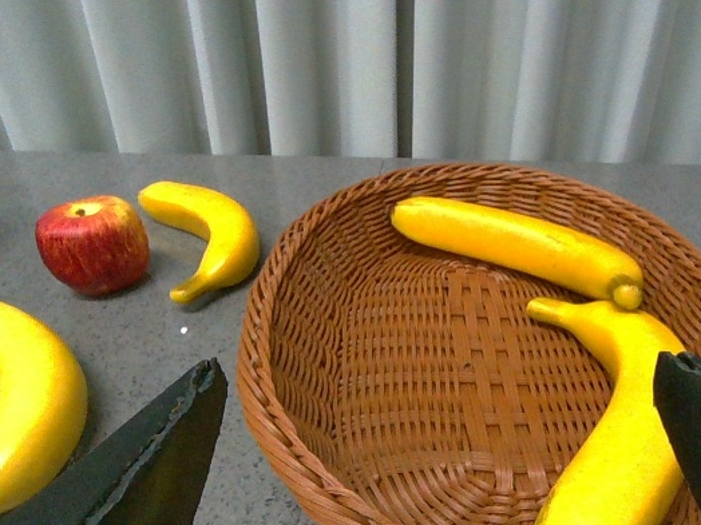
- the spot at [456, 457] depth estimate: 26 cm
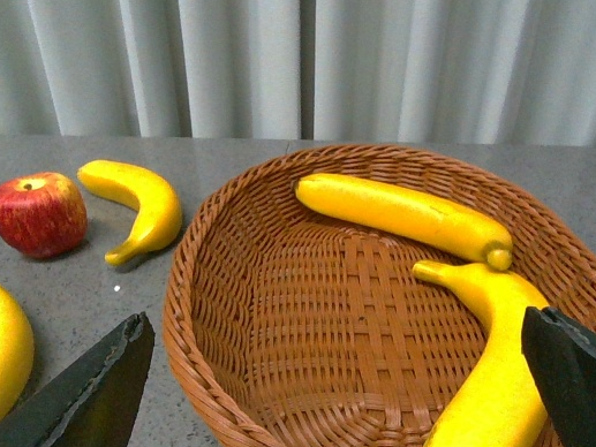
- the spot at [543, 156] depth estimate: 60 cm
